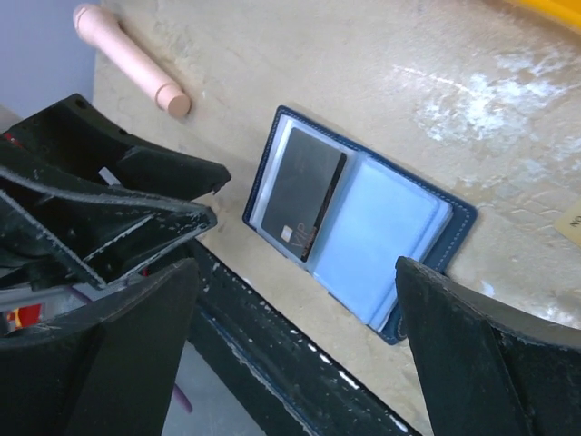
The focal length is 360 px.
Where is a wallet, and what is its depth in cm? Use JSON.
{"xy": [336, 206], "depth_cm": 24.0}
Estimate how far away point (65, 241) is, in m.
0.202
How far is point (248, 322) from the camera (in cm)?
32.9
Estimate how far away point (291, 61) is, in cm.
26.9
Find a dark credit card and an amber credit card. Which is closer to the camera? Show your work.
Dark credit card: pixel (311, 167), depth ~ 24.9 cm
Amber credit card: pixel (567, 224), depth ~ 16.6 cm
Compare the depths: 16.6 < 24.9
Answer: amber credit card
